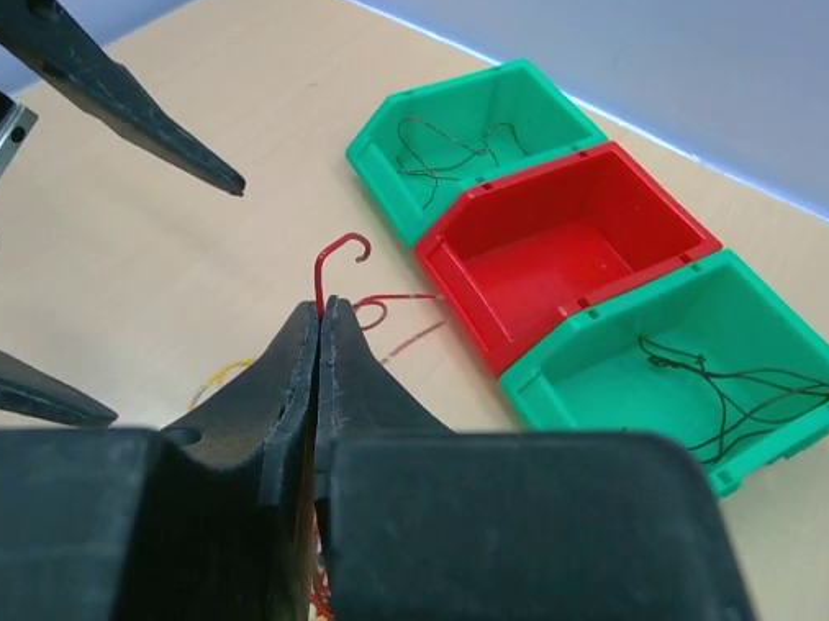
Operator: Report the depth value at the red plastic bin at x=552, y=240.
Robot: roughly 54.1 cm
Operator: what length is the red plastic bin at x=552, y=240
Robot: roughly 18.0 cm
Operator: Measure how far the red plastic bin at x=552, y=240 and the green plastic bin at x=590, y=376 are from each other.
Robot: roughly 12.7 cm
